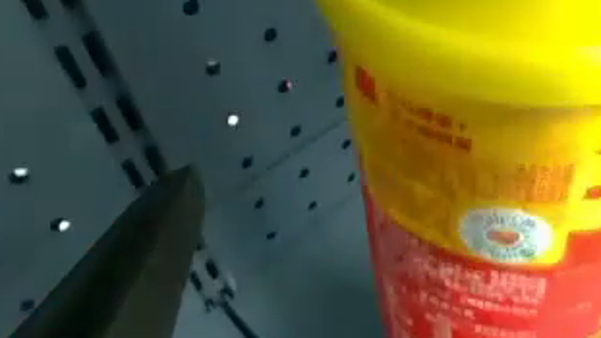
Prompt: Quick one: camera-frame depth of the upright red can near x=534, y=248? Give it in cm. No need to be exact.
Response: Maybe 11 centimeters.

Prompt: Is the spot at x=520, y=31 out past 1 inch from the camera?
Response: Yes.

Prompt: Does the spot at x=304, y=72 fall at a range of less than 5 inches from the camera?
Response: No.

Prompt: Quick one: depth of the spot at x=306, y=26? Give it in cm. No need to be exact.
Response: Roughly 26 centimeters from the viewpoint.

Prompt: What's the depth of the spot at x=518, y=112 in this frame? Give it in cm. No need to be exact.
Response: I'd say 9 centimeters.

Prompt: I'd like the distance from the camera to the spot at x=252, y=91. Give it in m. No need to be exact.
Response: 0.26 meters.

